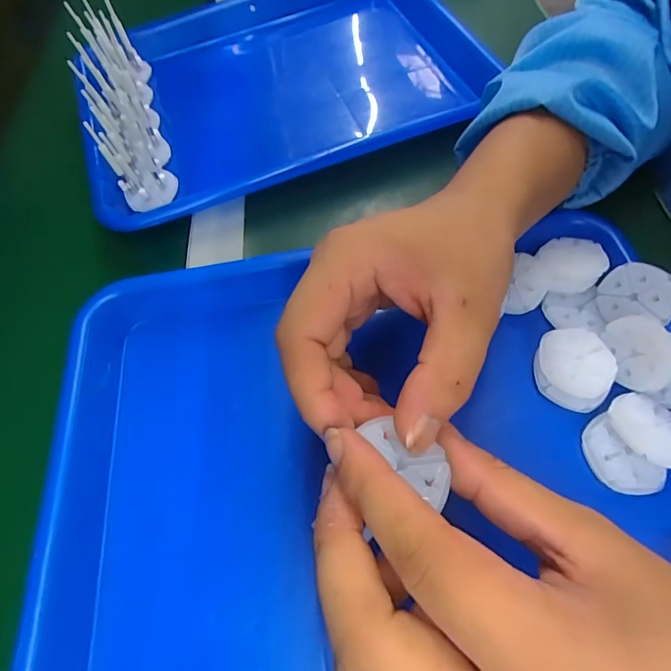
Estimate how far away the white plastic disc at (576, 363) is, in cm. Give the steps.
Endpoints: (536, 362), (616, 362)
Actual size ≈ 4.3 cm
Size in the image = 616 - 536 = 80 px
Focal length ≈ 450 px
Distance from the camera = focal length · actual size / size in the image = 450 · 4.3 / 80 = 24.2 cm
